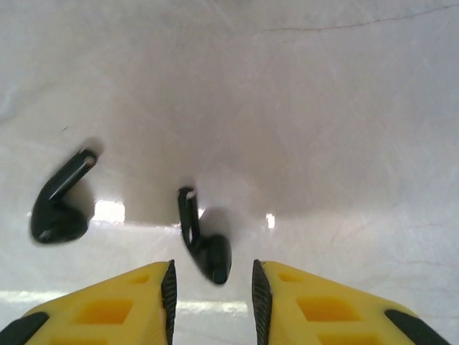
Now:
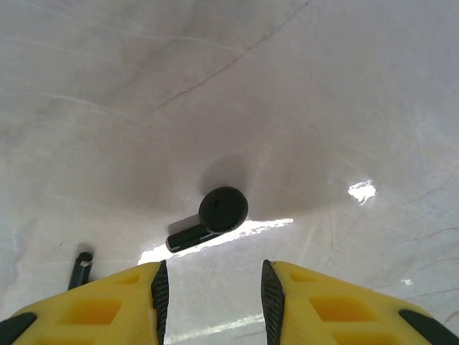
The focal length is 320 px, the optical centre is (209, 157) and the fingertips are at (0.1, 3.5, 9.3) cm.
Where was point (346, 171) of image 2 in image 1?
[383, 177]
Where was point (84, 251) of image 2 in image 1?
[90, 148]
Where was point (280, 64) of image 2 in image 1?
[393, 51]
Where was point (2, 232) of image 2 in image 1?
out of view
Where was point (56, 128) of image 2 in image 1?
out of view
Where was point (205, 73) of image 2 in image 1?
[327, 22]
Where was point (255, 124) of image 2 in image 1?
[339, 95]
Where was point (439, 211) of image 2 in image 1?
[427, 244]
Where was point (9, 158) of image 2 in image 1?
out of view
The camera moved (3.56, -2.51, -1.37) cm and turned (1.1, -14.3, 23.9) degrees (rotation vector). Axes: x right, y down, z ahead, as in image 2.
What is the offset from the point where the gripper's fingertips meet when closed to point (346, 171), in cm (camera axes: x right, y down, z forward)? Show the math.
In image 1: (383, 177)
Lens distortion: small
Without the rotation = (383, 177) rotated by (-1.1, 14.3, -23.9) degrees = (496, 83)
Disparity in x = 496 - 346 = 150 px
Pixels from centre = 496 - 209 = 287 px
Depth = (focal length * move right - pixels from centre * move ahead) / disparity = (320 * 3.56 - 287 * (-1.37)) / 150 = (1139.2 - (-393.19)) / 150 = 1532.39 / 150 = 10.2 cm
Right of the camera = (x - centre x) * depth / focal length = (346 - 209) * 10.2 / 320 = 4.4 cm
Down from the camera = (y - centre y) * depth / focal length = (171 - 157) * 10.2 / 320 = 0.4 cm
Offset = (right, down, depth) - fingertips = (4.4, 0.4, 10.2) - (0.1, 3.5, 9.3) = (4.3, -3.1, 0.9) cm
Between the fingers? no
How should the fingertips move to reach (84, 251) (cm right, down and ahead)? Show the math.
In image 1: (90, 148)
Lens distortion: small
Without the rotation = (90, 148) rotated by (-1.1, 14.3, -23.9) degrees = (180, 185)
Disparity in x = 180 - 84 = 96 px
Pixels from centre = 180 - 209 = -29 px
Depth = (focal length * move right - pixels from centre * move ahead) / disparity = (320 * 3.56 - (-29) * (-1.37)) / 96 = (1139.2 - 39.73) / 96 = 1099.47 / 96 = 11.5 cm
Right of the camera = (x - centre x) * depth / focal length = (84 - 209) * 11.5 / 320 = -4.5 cm
Down from the camera = (y - centre y) * depth / focal length = (251 - 157) * 11.5 / 320 = 3.4 cm
Offset = (right, down, depth) - fingertips = (-4.5, 3.4, 11.5) - (0.1, 3.5, 9.3) = (-4.6, -0.1, 2.2) cm
Between the fingers? no
